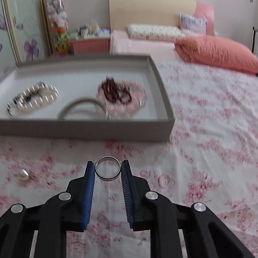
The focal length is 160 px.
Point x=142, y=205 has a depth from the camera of 0.072 m.
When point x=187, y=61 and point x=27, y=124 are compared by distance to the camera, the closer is point x=27, y=124.
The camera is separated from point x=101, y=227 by 0.117 m.
